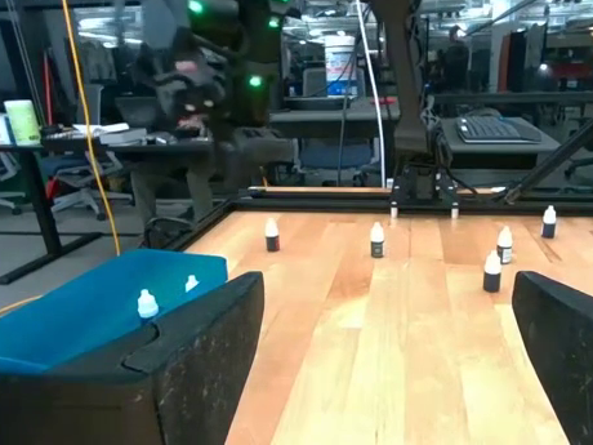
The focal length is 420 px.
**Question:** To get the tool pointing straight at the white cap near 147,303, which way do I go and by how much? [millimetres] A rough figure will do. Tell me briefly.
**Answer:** Slide 216 millimetres left and 165 millimetres down.

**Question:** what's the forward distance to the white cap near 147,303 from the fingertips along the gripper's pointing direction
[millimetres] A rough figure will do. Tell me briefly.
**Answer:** Approx. 259 millimetres.

